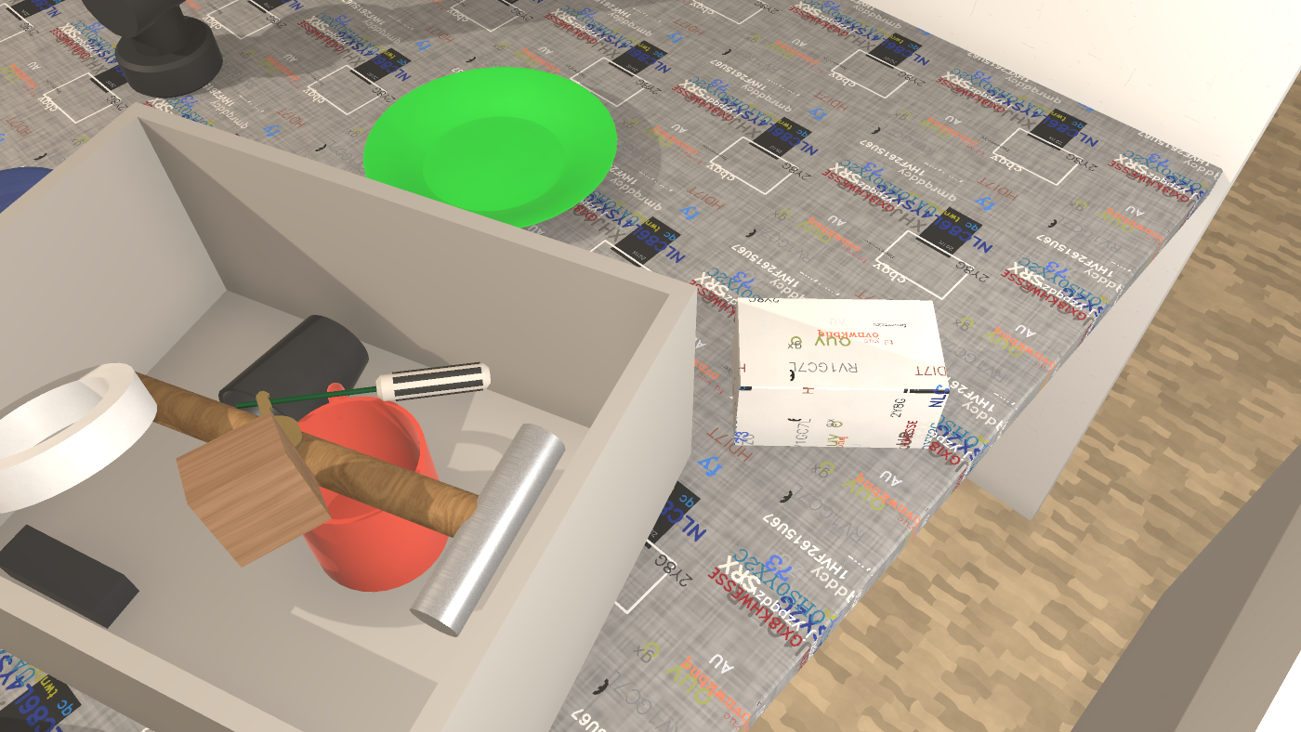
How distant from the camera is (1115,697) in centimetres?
97.6

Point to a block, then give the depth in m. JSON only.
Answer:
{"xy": [67, 576], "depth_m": 0.606}

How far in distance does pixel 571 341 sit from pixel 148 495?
306 mm

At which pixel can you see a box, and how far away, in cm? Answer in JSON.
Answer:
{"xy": [836, 372], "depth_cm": 64.1}

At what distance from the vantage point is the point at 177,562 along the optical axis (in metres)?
0.636

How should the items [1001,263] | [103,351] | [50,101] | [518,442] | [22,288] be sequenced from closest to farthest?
[518,442]
[22,288]
[103,351]
[1001,263]
[50,101]

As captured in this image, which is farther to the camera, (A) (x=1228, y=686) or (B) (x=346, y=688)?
(B) (x=346, y=688)

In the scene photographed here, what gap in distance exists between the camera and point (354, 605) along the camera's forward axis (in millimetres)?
617

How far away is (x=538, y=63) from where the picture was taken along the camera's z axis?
95.7 centimetres

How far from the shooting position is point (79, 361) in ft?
2.195

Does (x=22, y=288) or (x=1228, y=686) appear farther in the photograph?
(x=22, y=288)

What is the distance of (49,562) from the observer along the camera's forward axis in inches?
24.11

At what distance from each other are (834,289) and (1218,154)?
1.206ft

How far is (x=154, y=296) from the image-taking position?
2.336 feet

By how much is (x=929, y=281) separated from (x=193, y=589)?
1.853 feet

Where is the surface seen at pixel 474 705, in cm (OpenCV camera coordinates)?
(-7.6, 14.7, 43.3)

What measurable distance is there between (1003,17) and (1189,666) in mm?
574

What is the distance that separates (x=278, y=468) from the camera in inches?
19.06

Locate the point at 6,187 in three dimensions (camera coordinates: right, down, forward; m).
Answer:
(-0.530, -0.147, 0.823)
